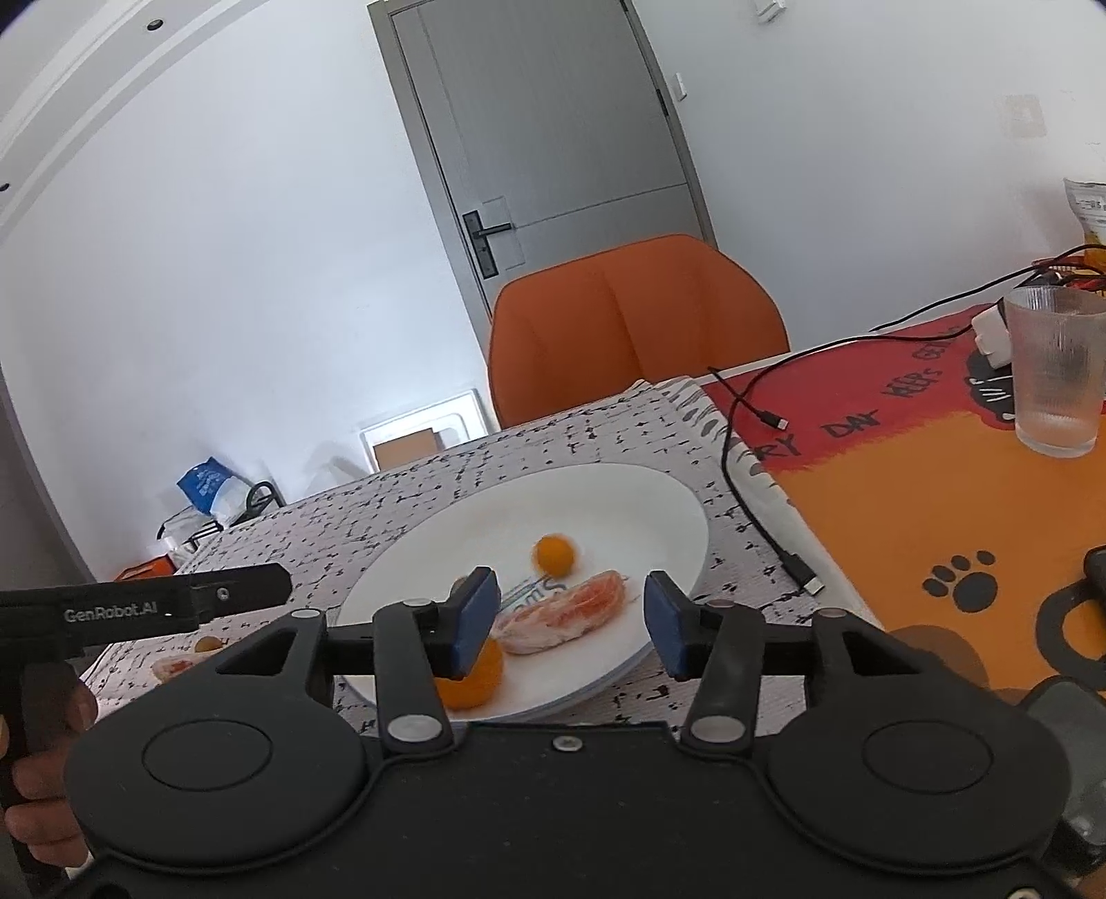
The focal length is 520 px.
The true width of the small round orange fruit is 26 mm.
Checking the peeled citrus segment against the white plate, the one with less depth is the peeled citrus segment.
